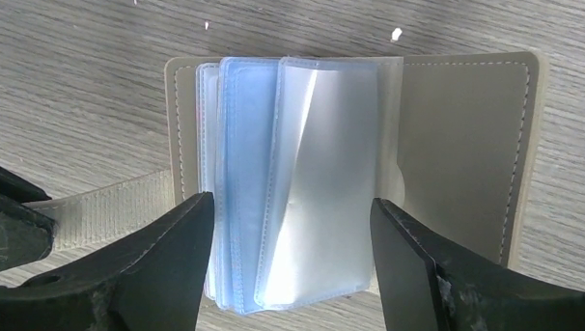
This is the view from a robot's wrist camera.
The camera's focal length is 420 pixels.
whether the spot at (119, 150) is farther from the viewer than the spot at (439, 223)
[A] No [B] Yes
B
Please identify which of the spot at (581, 181) and the spot at (418, 292) is nearest the camera.
[A] the spot at (418, 292) [B] the spot at (581, 181)
A
So how far away from us is the spot at (271, 288) in this picture?
[A] 0.373 metres [B] 0.152 metres [C] 0.238 metres
B
How far off is the spot at (519, 139) from whoever took this picture?
[A] 0.115 metres [B] 0.079 metres
A
What is the true 3D distance from the spot at (418, 292) to the spot at (271, 288)?
[A] 0.021 metres [B] 0.133 metres [C] 0.039 metres [D] 0.072 metres
D
